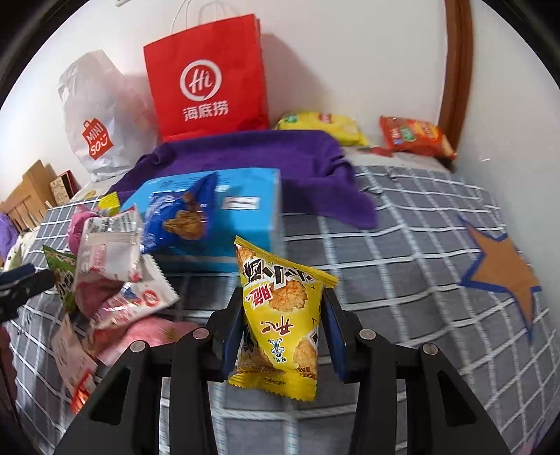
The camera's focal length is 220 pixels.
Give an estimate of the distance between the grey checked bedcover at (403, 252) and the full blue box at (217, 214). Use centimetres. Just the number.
16.5
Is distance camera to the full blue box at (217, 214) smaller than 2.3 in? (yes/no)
no
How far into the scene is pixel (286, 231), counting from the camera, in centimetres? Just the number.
21.3
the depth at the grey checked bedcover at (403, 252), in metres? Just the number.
0.181
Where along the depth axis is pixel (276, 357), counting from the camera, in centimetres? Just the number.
7.8
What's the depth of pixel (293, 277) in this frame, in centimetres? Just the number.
9.7
